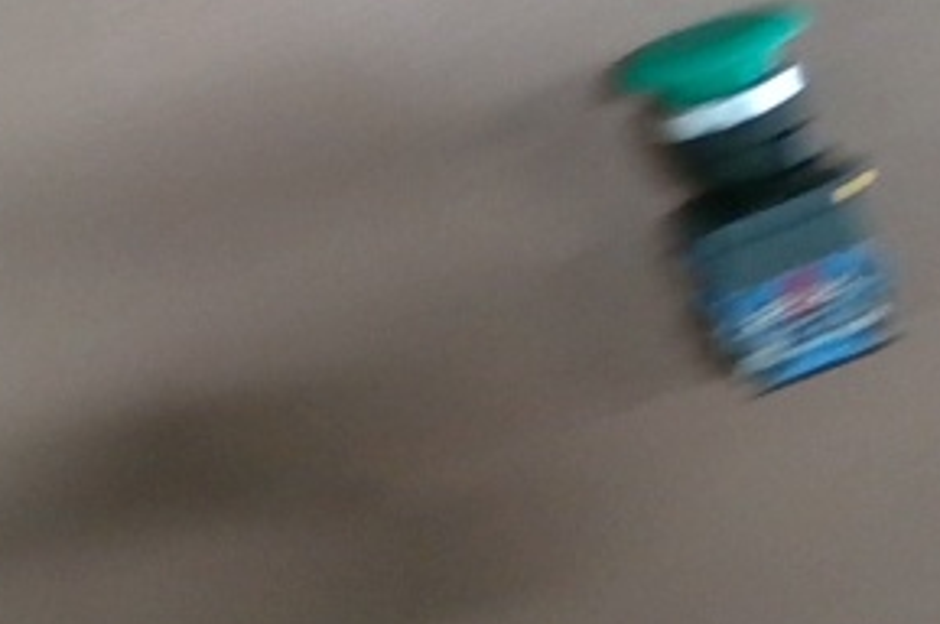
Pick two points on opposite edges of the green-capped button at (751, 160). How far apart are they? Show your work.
Real size ≈ 8.1 cm
Edge pixels: (699, 21), (829, 368)
Size in pixels = √((829 − 699)² + (368 − 21)²) = 371 px
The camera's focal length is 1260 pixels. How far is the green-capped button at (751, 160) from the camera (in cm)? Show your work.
Distance from the camera = focal length × real size ÷ size in pixels = 1260 × 8.1 ÷ 371 = 27.5 cm
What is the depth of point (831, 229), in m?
0.269
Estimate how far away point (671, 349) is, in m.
0.302
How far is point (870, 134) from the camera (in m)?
0.293
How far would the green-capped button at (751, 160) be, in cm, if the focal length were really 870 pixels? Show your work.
Distance from the camera = focal length × real size ÷ size in pixels = 870 × 8.1 ÷ 371 = 19.0 cm
